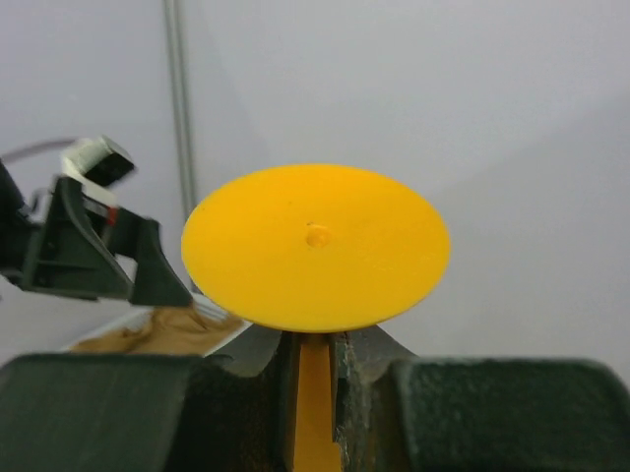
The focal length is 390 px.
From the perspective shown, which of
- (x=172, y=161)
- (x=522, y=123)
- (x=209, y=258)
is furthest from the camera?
(x=172, y=161)

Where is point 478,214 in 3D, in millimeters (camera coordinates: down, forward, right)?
(-35, 524, 219)

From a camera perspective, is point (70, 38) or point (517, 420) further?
point (70, 38)

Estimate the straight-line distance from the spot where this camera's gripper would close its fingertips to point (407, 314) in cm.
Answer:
53.0

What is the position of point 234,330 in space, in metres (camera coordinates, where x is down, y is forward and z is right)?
(0.207, 0.879, -0.191)

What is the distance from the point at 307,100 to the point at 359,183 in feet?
1.87

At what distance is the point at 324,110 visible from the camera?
0.63m

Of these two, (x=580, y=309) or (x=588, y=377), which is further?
(x=580, y=309)

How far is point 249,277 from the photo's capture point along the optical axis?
3.67 inches

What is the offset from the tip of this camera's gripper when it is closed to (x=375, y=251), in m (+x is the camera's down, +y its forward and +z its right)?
(-0.016, -0.049, 0.015)

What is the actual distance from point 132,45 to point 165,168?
256mm

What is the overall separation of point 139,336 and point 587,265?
850 mm

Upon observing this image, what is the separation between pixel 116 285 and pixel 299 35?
0.50 m

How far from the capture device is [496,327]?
554 mm

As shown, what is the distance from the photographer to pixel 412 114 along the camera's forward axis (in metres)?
0.54

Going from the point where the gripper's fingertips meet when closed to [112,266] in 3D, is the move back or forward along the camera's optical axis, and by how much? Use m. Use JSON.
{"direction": "forward", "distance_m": 0.161}

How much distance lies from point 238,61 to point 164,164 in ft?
1.00

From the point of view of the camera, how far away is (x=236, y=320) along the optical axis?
2.926 feet

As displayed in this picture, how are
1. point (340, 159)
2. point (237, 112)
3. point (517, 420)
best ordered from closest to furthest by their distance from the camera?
point (517, 420) → point (340, 159) → point (237, 112)

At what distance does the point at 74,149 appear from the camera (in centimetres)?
37.3

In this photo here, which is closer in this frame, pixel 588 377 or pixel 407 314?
pixel 588 377

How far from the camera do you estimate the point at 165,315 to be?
36.68 inches

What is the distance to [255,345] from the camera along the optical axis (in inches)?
3.34

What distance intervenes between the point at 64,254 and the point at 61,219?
2.9 cm

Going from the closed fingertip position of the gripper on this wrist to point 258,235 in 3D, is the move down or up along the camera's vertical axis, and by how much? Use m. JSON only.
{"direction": "up", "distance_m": 0.020}

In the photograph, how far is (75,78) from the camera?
0.69m

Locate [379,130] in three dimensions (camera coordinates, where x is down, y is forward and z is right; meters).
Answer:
(-0.166, 0.580, 0.092)
